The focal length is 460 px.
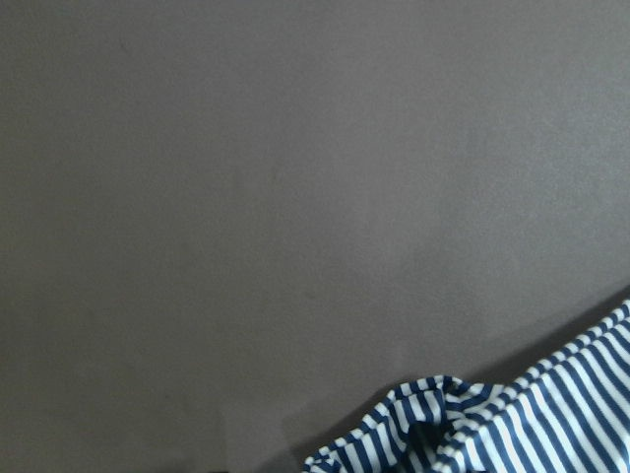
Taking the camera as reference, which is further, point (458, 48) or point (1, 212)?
point (458, 48)

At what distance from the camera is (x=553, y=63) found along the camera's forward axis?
0.183 metres

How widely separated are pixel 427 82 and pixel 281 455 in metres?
0.147

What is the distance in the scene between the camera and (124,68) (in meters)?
0.163

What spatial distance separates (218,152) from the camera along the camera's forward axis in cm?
16.4

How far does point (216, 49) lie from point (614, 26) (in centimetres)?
16.3

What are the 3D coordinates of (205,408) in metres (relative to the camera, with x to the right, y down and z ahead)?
(-0.038, 0.058, 0.158)

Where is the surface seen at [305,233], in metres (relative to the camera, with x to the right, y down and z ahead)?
(-0.004, -0.002, 0.166)

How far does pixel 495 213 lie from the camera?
6.90 inches

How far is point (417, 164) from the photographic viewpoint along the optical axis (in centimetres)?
17.3

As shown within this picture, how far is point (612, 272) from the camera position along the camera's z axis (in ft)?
0.589

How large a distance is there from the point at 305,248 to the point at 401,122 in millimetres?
60

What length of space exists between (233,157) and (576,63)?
0.143 metres

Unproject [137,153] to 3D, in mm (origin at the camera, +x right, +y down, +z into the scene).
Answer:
(-63, -30, 161)

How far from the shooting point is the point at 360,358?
0.165 m

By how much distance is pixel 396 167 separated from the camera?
0.562ft

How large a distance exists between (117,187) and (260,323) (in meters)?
0.069

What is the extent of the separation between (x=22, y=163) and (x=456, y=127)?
157 millimetres

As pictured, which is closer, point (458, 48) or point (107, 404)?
point (107, 404)

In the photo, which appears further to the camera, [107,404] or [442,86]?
[442,86]

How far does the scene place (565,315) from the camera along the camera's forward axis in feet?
0.577
